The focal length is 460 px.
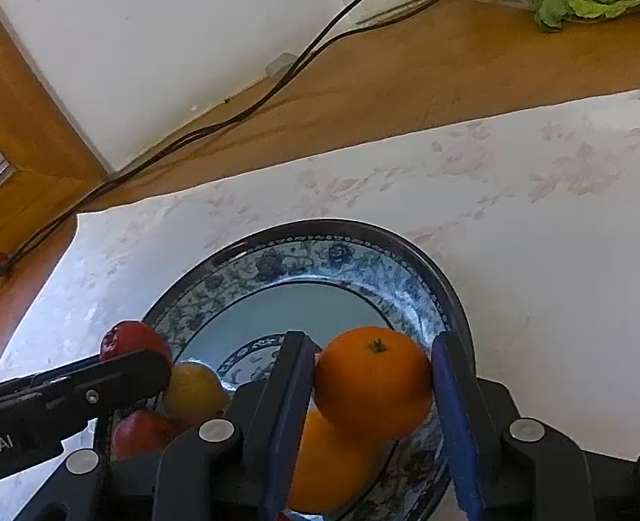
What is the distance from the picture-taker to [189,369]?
0.595 ft

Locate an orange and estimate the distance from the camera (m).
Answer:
(373, 383), 0.115 m

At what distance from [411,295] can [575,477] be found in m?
0.119

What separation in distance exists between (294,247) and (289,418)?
141 millimetres

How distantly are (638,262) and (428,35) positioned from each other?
12.18 inches

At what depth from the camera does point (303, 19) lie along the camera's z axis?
1.462 feet

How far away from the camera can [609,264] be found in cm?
15.1

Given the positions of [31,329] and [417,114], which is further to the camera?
[31,329]

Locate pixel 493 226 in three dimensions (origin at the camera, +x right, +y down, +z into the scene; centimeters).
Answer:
(7.7, -1.5, 19.2)

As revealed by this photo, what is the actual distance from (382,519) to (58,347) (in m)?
0.270

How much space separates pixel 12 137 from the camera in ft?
1.392

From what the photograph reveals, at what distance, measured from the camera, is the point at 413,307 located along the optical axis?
6.82 inches

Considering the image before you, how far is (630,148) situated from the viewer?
18.0 centimetres

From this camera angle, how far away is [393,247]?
7.39 inches

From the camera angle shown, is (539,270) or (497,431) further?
(539,270)

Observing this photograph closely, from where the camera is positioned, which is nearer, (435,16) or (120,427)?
(120,427)

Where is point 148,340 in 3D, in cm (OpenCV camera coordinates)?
(-7.3, 3.4, 18.3)

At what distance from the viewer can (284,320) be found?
20.7cm
